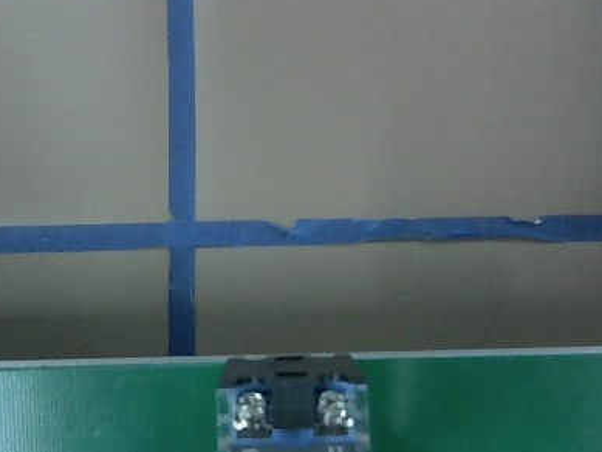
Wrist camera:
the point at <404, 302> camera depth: 269 mm
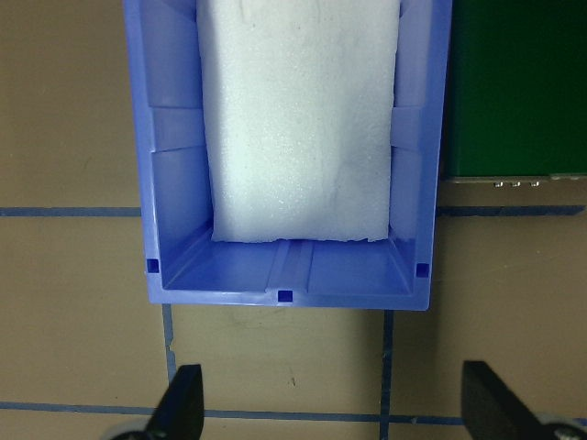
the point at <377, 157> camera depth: 381 mm
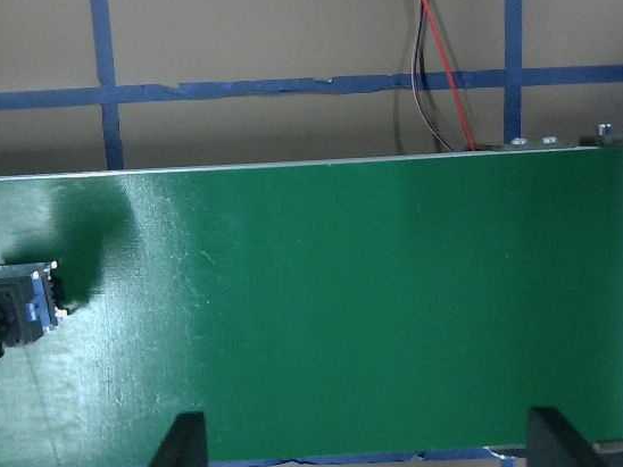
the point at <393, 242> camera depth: 251 mm
